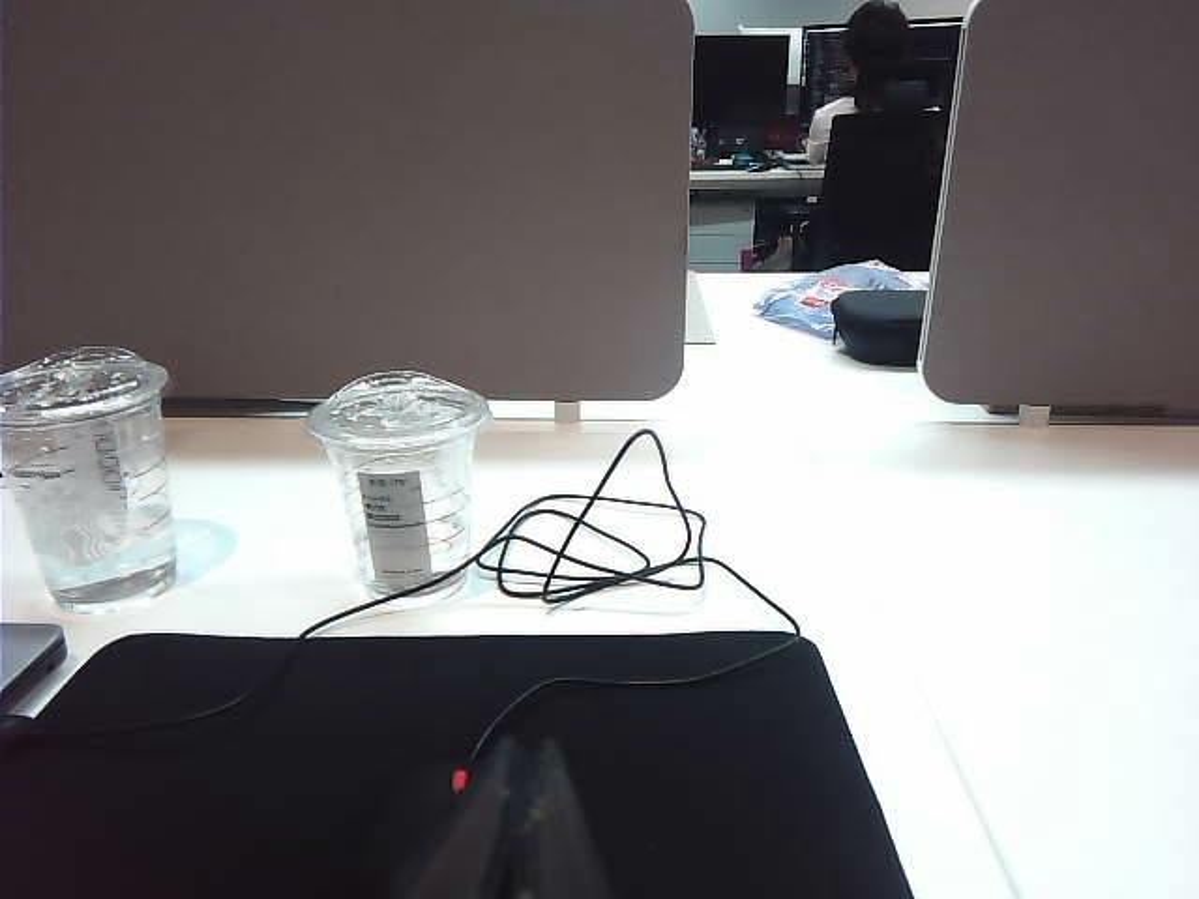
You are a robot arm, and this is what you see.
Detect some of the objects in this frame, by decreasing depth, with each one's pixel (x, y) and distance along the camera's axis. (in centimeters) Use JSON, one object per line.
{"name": "black computer monitor", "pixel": [737, 79], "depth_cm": 403.5}
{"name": "black computer monitor", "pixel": [827, 75], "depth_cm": 386.2}
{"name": "black office chair", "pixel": [881, 186], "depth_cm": 293.6}
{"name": "blue plastic bag", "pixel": [804, 302], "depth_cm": 110.8}
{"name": "gray desk divider panel", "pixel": [257, 199], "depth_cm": 68.2}
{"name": "gray desk divider panel", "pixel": [1066, 261], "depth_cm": 67.9}
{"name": "thin black cable", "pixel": [570, 577], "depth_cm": 49.9}
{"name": "clear plastic cup", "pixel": [83, 461], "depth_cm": 43.7}
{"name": "clear plastic cup", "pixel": [399, 444], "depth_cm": 43.1}
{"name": "black desk mat", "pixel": [754, 781], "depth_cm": 34.4}

